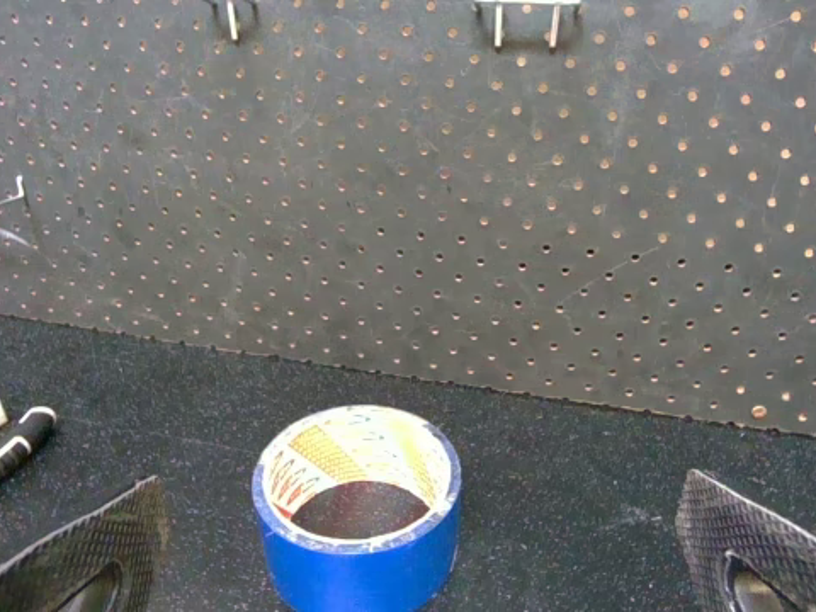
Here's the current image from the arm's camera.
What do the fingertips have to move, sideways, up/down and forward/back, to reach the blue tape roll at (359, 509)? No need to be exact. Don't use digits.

left: four centimetres, then down: sixteen centimetres, then forward: thirteen centimetres

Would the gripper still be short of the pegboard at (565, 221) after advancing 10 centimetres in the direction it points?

yes

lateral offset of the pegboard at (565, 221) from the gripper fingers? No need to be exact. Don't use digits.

right: eight centimetres

